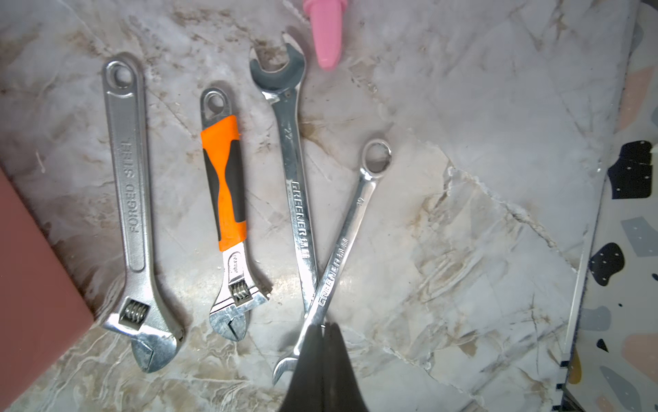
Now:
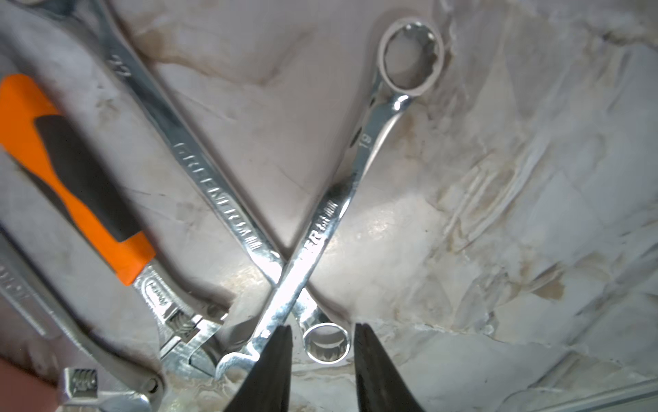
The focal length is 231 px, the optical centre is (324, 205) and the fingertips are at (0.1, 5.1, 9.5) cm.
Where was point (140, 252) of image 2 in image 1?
[242, 232]
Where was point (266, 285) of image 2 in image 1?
[299, 283]
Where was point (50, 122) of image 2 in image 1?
[234, 143]
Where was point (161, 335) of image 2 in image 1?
[218, 295]
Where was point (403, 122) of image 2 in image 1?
[415, 216]
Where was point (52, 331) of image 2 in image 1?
[137, 264]
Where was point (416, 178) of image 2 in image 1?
[413, 249]
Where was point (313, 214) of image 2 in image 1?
[335, 245]
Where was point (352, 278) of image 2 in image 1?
[356, 298]
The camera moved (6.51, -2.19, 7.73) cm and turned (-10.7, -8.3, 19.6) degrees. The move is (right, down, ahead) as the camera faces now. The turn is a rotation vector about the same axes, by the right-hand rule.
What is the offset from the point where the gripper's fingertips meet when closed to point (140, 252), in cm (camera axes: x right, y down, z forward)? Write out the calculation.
Same point in image 1: (242, 232)
Lens distortion: small
With the camera's turn undone = (242, 232) rotated by (10.7, 8.3, -19.6) degrees = (284, 208)
Disparity in x = 284 - 140 = 144 px
Pixels from centre = 284 - 324 = -40 px
Depth = (focal length * move right - pixels from centre * move ahead) / disparity = (231 * 6.51 - (-40) * 7.73) / 144 = (1503.81 - (-309.2)) / 144 = 1813.01 / 144 = 12.6 cm
Right of the camera: about -10.1 cm
Down from the camera: about 2.4 cm
From the fingertips = (right, down, depth) - fingertips = (-10.1, 2.4, 12.6) - (0.1, 5.1, 9.5) = (-10.2, -2.7, 3.1) cm
Would closing now pinch that exact spot? no
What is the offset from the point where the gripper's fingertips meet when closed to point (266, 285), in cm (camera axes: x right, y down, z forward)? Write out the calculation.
Same point in image 1: (299, 283)
Lens distortion: small
With the camera's turn undone = (299, 283) rotated by (10.7, 8.3, -19.6) degrees = (352, 236)
Disparity in x = 352 - 266 = 86 px
Pixels from centre = 352 - 324 = 28 px
Depth = (focal length * move right - pixels from centre * move ahead) / disparity = (231 * 6.51 - 28 * 7.73) / 86 = (1503.81 - 216.44) / 86 = 1287.37 / 86 = 15.0 cm
Right of the camera: about -3.7 cm
Down from the camera: about 4.8 cm
From the fingertips = (right, down, depth) - fingertips = (-3.7, 4.8, 15.0) - (0.1, 5.1, 9.5) = (-3.8, -0.3, 5.5) cm
Would closing now pinch that exact spot? no
